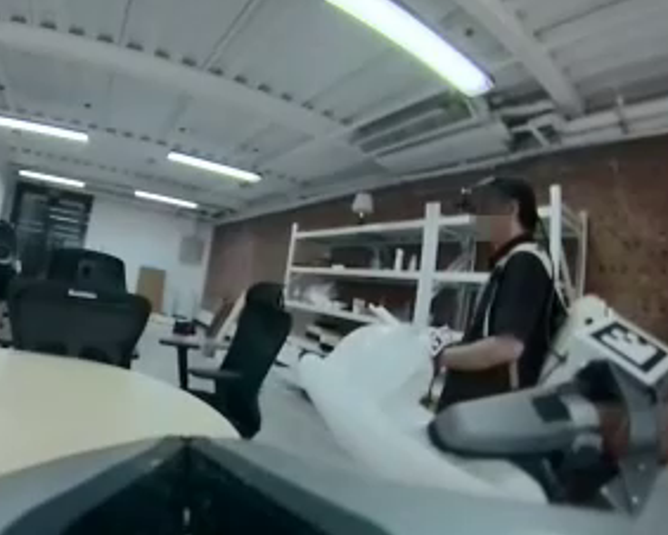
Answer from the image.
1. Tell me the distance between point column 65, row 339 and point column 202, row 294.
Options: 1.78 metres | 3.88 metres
3.88 metres
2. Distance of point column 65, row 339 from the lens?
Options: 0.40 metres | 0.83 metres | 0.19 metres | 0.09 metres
0.83 metres
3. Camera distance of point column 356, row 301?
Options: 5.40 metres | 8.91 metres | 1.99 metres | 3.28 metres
3.28 metres
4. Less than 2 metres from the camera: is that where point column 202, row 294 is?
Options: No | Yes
No
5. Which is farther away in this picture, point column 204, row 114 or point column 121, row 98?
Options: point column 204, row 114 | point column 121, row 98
point column 204, row 114
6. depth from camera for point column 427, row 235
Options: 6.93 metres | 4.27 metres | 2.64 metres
2.64 metres
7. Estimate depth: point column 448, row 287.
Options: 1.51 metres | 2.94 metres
2.94 metres
